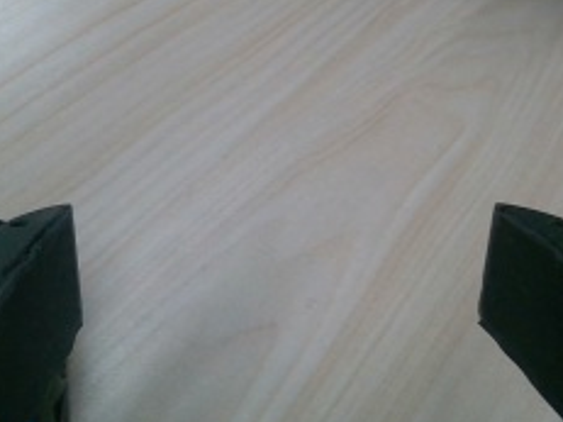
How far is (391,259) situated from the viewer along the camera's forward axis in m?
0.187

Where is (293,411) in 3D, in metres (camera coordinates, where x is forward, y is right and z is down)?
(0.159, 0.003, 0.059)

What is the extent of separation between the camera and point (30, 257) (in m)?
0.075

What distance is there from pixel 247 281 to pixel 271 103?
74 millimetres

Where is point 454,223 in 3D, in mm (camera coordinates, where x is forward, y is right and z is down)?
(197, 62, 4)

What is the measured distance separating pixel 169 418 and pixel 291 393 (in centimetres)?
3.7

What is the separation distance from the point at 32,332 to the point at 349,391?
0.368 ft

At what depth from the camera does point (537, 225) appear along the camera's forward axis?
0.079 meters

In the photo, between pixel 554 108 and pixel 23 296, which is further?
pixel 554 108

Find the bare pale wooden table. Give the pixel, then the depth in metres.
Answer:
(225, 64), 0.212 metres

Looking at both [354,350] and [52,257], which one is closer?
[52,257]

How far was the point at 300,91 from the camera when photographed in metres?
0.212

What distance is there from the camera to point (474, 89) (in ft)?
0.749

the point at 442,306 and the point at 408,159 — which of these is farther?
the point at 408,159

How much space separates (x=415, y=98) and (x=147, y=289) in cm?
13.2

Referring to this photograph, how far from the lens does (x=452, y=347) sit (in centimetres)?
17.7

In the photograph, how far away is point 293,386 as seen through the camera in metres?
0.162

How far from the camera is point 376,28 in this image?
0.235 m
